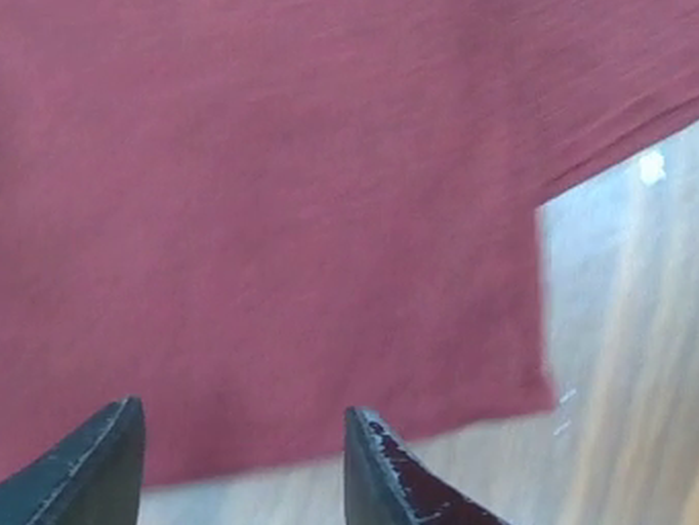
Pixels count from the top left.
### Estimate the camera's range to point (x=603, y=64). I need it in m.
0.247 m.

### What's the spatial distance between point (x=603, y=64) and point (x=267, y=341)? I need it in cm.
13.1 cm.

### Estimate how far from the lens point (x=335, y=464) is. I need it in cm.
24.8 cm.

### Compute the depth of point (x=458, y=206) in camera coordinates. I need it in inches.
9.7 in.

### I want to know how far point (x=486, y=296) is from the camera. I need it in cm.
24.8 cm.

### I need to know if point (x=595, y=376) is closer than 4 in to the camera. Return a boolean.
False

